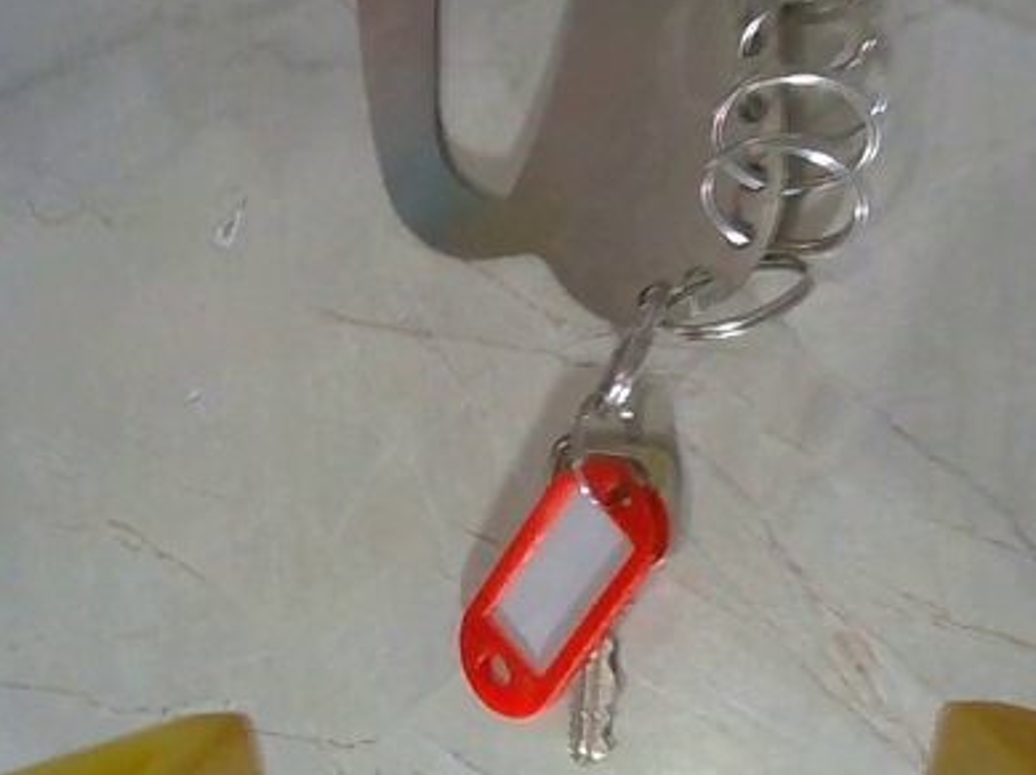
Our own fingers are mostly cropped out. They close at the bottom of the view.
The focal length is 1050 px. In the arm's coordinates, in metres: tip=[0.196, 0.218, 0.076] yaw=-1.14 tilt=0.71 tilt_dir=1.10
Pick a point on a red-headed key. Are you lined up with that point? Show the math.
Red-headed key: at (597, 531)
Where the gripper would land, going straight down: (813, 643)
Error right in the image ≈ -0.035 m
Error up in the image ≈ 0.015 m
Image right, in the arm's axes = (cos(yaw), sin(yaw)) = (cos(-1.14), sin(-1.14)) = (0.418, -0.909)
Image up, in the arm's axes = (-sin(yaw), cos(yaw)) = (0.909, 0.418)
Move = error right × image right + error up × image up = -0.035 × (0.418, -0.909) + 0.015 × (0.909, 0.418) = (-0.001, 0.038) m
Target = tip + move = (0.196, 0.218) + (-0.001, 0.038) = (0.195, 0.256) m
Distance to move = √((-0.001)² + 0.038²) = 0.038 m
Lined up (within 0.02 m)? 0.038 ≥ 0.02, so no
